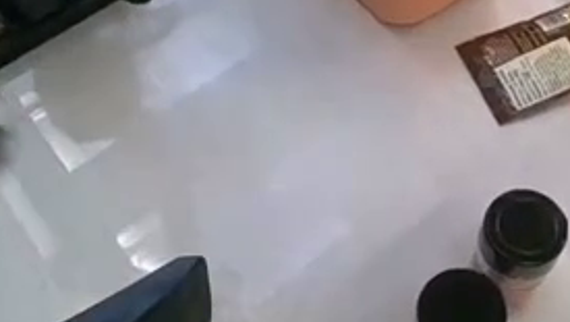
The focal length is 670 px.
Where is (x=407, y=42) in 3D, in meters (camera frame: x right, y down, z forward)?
(0.101, -0.096, 0.542)

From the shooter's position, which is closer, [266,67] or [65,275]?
[65,275]

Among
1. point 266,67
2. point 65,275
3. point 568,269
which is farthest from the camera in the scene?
point 266,67

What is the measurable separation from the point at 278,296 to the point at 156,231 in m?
0.10

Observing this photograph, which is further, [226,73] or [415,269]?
[226,73]

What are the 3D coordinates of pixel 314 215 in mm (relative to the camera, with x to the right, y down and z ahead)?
(22, 39, 482)

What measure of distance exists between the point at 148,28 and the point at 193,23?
3.9cm

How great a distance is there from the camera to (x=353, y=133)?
0.51 metres

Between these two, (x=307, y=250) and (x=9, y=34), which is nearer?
(x=307, y=250)

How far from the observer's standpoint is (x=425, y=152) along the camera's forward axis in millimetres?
492

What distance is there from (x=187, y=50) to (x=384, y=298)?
0.27m

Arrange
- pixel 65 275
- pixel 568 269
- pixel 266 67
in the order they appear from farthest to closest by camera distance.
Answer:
pixel 266 67 > pixel 65 275 > pixel 568 269

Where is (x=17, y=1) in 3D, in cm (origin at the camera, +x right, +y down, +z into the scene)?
(-20.7, -12.5, 55.4)

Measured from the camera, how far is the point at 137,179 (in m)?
0.52

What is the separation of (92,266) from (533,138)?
1.089 feet

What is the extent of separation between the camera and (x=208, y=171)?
1.681 feet

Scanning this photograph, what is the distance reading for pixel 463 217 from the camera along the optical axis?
46.3 cm

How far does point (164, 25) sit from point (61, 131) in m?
0.12

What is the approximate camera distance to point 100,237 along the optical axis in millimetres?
499

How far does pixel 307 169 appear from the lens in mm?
501

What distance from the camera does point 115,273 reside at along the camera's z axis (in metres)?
0.48

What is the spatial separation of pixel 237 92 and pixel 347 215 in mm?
140

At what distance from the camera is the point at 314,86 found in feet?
1.75
